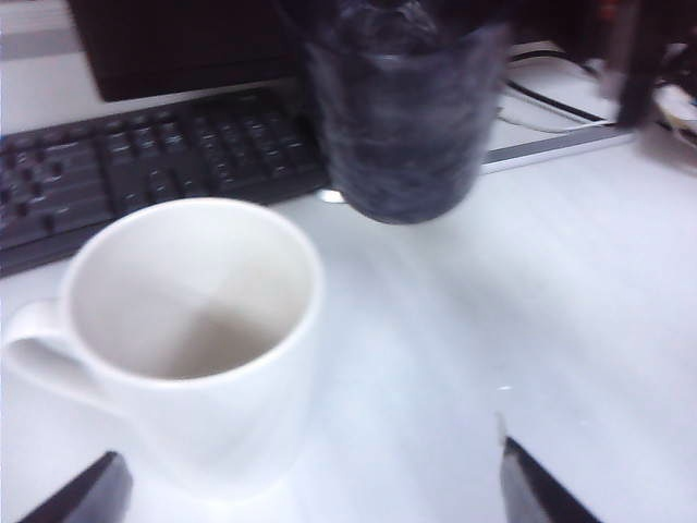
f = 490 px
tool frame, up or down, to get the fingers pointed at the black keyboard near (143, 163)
Go down.

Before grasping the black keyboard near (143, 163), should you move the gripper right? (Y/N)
N.

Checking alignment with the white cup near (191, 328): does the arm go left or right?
My answer: left.

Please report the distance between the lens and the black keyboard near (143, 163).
Roughly 34.7cm.

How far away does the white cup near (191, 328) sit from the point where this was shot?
Maybe 23.0cm.

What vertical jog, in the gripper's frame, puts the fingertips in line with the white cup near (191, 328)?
Move the gripper 5.9cm down.

